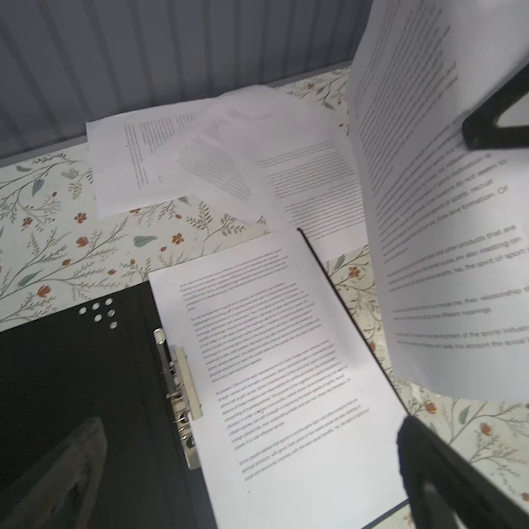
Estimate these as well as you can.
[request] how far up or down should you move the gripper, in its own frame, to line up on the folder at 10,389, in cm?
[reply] 15.9 centimeters down.
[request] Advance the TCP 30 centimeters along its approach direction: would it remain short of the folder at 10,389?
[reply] No.
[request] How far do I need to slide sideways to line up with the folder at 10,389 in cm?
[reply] 24.8 centimeters left.
